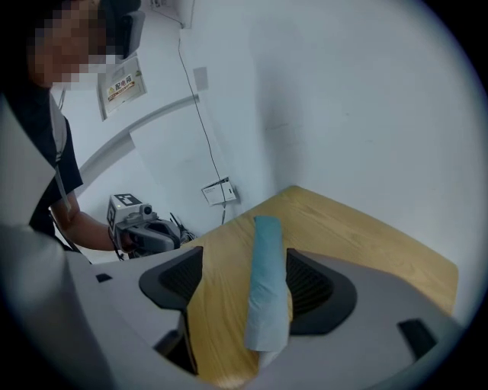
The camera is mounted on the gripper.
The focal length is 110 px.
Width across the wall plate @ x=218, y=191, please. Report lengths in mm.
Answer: The wall plate @ x=218, y=191: about 278 millimeters.
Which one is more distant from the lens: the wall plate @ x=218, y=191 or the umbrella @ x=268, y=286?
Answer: The wall plate, it's more distant.
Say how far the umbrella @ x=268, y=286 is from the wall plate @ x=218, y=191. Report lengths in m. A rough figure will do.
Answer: My estimate is 0.99 meters.
